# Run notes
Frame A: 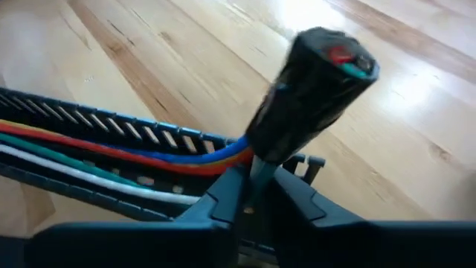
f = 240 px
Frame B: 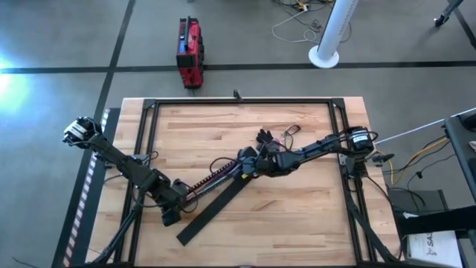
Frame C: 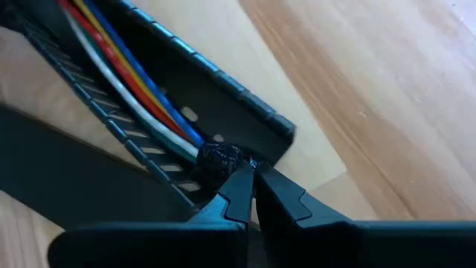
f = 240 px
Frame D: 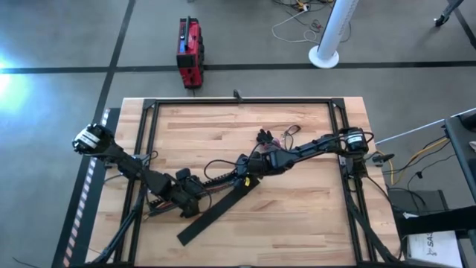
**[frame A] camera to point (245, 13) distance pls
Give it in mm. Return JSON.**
{"result_mm": 240}

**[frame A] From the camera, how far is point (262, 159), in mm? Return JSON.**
{"result_mm": 84}

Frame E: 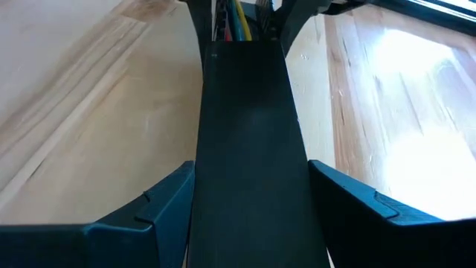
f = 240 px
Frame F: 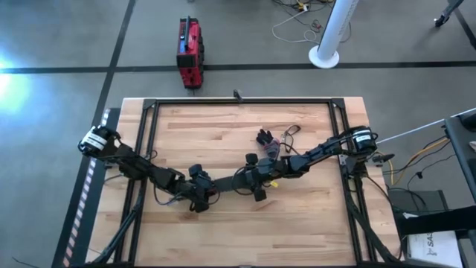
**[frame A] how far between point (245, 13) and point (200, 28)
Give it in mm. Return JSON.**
{"result_mm": 48}

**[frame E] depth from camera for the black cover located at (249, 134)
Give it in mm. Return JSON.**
{"result_mm": 106}

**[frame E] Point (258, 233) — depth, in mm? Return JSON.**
{"result_mm": 81}

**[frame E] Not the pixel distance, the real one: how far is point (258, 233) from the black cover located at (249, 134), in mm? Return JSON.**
{"result_mm": 42}

